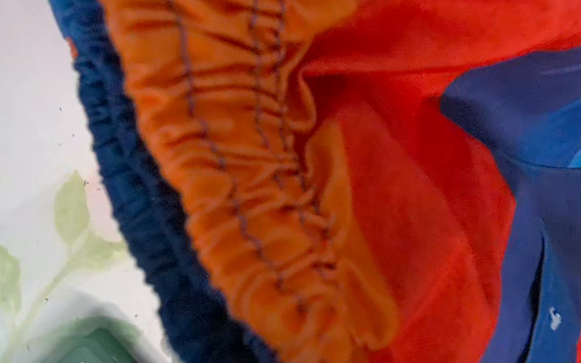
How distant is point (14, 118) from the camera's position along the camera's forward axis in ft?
0.80

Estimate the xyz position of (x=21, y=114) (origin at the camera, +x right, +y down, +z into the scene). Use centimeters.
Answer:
(-15.3, -3.5, 24.4)

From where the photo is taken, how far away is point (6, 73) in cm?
24.3

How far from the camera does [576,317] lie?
0.23 meters

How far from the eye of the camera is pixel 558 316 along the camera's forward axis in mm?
220

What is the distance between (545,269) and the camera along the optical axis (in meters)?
0.22

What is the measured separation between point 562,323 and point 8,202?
12.51 inches

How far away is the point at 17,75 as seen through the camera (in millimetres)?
243

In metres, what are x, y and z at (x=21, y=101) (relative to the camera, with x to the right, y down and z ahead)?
(-0.152, -0.041, 0.244)

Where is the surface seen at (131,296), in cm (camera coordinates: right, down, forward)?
(-9.7, 6.6, 25.1)

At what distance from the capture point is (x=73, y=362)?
22.6 centimetres

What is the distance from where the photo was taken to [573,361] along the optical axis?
233mm

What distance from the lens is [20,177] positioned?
0.801ft

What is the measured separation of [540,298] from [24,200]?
0.29m
